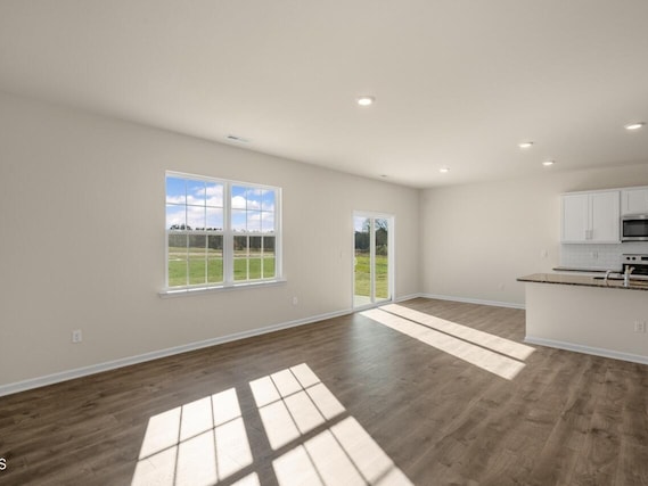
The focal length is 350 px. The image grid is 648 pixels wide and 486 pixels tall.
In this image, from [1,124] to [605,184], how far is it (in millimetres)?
8539

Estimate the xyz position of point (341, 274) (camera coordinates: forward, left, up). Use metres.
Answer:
(6.69, -0.33, -0.60)

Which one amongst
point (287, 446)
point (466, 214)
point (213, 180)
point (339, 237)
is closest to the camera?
point (287, 446)

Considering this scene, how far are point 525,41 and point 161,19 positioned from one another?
237 cm

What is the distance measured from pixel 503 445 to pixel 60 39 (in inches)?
161

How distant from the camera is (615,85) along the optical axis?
3013mm

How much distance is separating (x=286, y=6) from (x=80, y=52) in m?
1.64

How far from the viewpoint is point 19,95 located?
339cm

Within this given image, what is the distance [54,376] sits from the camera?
11.7 ft

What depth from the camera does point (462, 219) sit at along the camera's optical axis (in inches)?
321

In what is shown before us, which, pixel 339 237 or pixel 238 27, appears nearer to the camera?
pixel 238 27

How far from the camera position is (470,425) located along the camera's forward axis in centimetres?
268

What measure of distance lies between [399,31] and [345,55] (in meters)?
0.44

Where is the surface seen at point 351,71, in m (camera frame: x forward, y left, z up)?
(2.82, -0.22, 1.37)

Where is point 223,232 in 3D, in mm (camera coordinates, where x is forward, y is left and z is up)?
(5026, 1403, 143)

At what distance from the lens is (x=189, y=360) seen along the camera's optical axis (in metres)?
4.22

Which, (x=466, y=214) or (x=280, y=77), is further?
(x=466, y=214)

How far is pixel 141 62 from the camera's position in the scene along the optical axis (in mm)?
2728

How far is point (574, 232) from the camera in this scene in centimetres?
629

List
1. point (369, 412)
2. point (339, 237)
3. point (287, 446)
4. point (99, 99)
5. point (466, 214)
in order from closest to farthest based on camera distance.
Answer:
point (287, 446), point (369, 412), point (99, 99), point (339, 237), point (466, 214)

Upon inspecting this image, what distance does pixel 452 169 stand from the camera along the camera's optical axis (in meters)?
6.45

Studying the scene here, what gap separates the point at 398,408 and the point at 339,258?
12.6 feet
